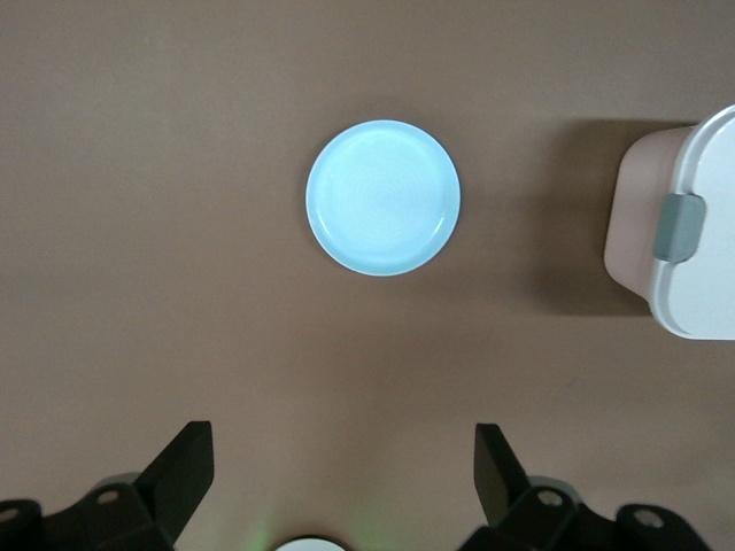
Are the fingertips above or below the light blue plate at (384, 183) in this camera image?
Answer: Below
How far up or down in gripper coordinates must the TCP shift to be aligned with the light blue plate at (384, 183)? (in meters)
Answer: Up 0.147 meters
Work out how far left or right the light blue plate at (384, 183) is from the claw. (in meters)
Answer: Right 0.025 meters
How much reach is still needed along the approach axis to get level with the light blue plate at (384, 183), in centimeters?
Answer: Roughly 39.6 centimeters
